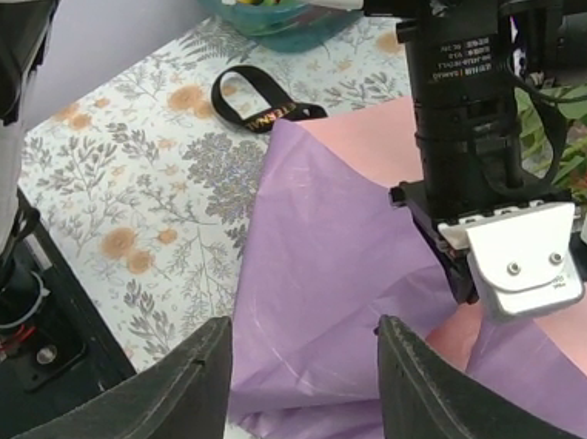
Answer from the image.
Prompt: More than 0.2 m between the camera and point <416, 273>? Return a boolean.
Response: true

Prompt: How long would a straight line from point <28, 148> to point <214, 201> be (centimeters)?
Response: 29 cm

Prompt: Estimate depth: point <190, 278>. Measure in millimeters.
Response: 603 mm

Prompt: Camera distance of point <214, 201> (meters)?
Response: 0.66 m

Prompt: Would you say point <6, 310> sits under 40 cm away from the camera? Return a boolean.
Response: false

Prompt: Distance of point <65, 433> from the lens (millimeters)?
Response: 76 mm

